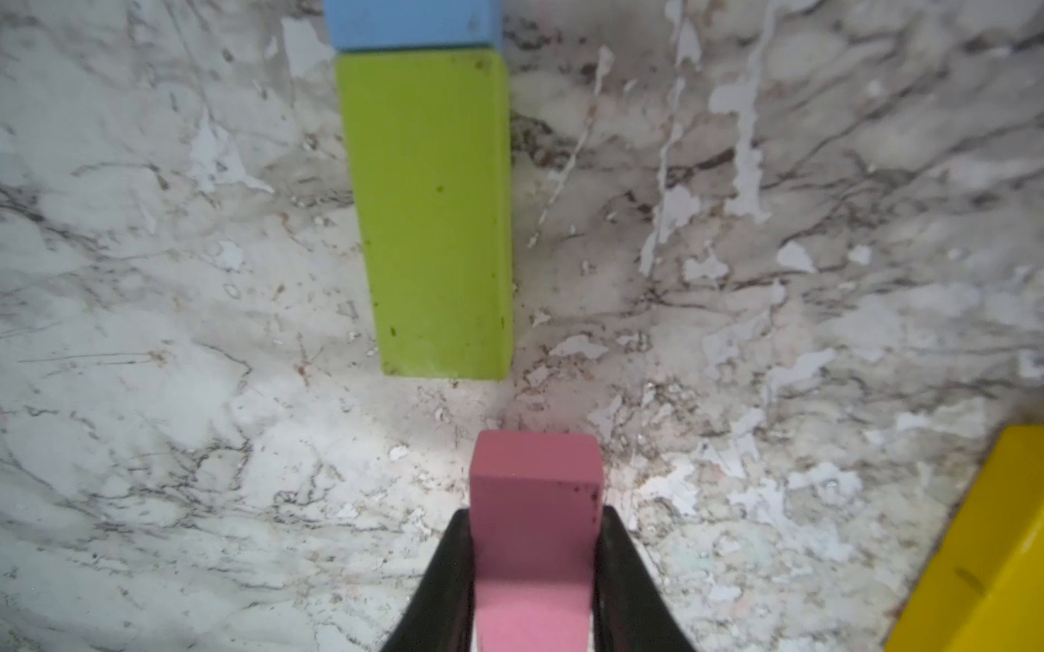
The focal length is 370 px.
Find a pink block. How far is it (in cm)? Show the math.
Location: (523, 503)
Edge pixels: (473, 541), (596, 542)
Apparent size = √((596 - 473)² + (542 - 541)²) = 123 px
Real size ≈ 2.7 cm
Distance = focal length × real size / apparent size = 370 × 2.7 / 123 = 8.1 cm
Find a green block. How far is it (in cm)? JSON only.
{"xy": [422, 100], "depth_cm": 6.5}
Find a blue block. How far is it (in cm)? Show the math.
Location: (364, 23)
Edge pixels: (327, 25), (501, 25)
Apparent size = 501 - 327 = 174 px
Real size ≈ 3.0 cm
Distance = focal length × real size / apparent size = 370 × 3.0 / 174 = 6.4 cm
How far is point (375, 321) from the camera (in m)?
0.082
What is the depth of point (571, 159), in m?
0.080
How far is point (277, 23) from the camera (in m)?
0.075
